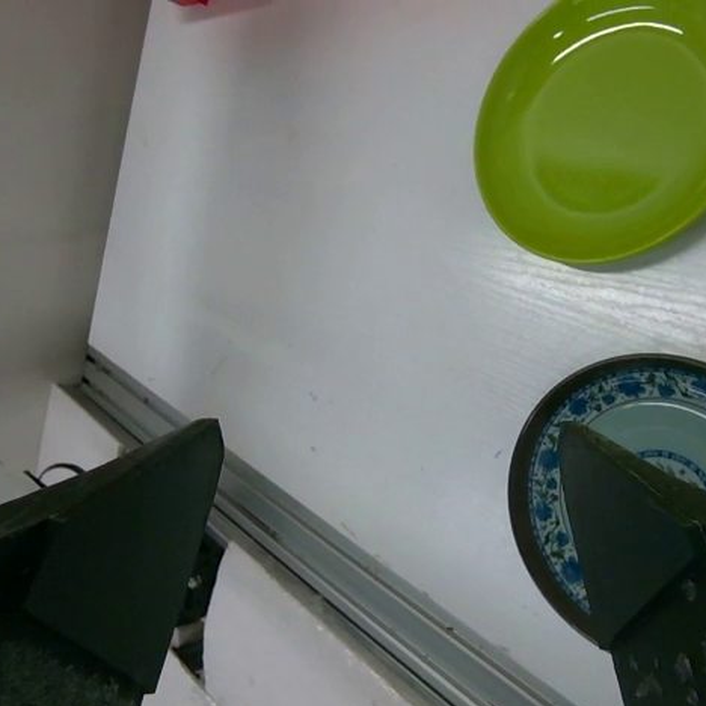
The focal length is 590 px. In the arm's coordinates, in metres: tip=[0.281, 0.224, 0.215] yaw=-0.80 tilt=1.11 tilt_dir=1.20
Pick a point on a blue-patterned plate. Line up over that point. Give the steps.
Blue-patterned plate: at (693, 418)
Going straight down, the gripper lands at: (645, 420)
Gap right in the picture ≈ 0.022 m
Gap up in the picture ≈ 0.001 m
Picture right, in the arm's axes = (cos(yaw), sin(yaw)) = (cos(-0.80), sin(-0.80)) = (0.697, -0.717)
Picture up, in the arm's axes = (-sin(yaw), cos(yaw)) = (0.717, 0.697)
Move = gap right × picture right + gap up × picture up = 0.022 × (0.697, -0.717) + 0.001 × (0.717, 0.697) = (0.016, -0.015) m
Target = tip + move = (0.281, 0.224) + (0.016, -0.015) = (0.297, 0.209) m
Length of the move = √(0.016² + (-0.015)²) = 0.022 m
Lined up to begin with (within 0.02 m)? 0.022 ≥ 0.02, so no
